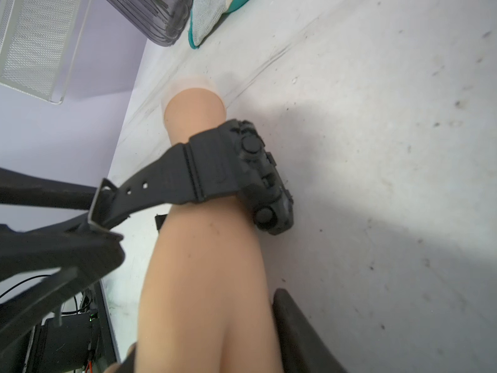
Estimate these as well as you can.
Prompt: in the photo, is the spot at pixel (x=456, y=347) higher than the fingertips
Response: no

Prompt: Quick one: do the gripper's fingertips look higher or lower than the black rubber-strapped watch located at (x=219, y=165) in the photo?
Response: lower

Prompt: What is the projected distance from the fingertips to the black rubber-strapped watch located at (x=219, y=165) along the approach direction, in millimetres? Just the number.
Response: 12

